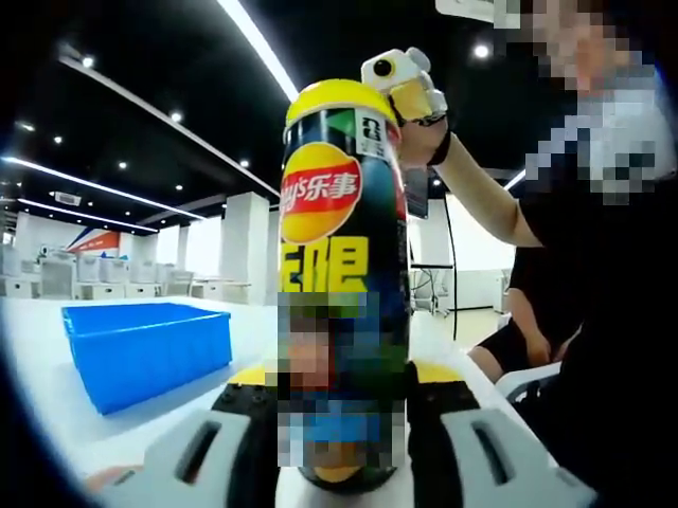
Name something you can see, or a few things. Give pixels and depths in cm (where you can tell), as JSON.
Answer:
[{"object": "tall dark chip can", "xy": [345, 264], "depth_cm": 8.7}, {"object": "yellow lid", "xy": [339, 98], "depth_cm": 9.6}, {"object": "blue box", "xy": [146, 346]}]

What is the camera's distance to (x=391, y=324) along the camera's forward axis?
0.286 ft

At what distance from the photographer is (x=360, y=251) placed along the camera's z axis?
0.088 m

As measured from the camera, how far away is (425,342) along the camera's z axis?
37.0 cm

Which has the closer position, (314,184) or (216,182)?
(314,184)

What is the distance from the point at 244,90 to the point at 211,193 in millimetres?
3159

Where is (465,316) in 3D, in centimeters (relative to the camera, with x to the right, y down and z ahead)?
(230.0, 113.8, 373.4)

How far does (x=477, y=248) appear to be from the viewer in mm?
4078

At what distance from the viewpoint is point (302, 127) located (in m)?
0.099

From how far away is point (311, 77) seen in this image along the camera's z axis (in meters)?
1.822

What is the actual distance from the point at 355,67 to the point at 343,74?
16.4 centimetres

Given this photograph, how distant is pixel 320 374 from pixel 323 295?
3.3cm

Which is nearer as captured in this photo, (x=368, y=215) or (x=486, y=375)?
(x=368, y=215)

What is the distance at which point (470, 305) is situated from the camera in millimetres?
4134

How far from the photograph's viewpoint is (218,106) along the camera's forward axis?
1983 millimetres

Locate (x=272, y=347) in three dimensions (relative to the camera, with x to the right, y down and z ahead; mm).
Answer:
(-129, 158, 354)

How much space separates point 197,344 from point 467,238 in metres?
4.818

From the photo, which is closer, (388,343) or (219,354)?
(388,343)
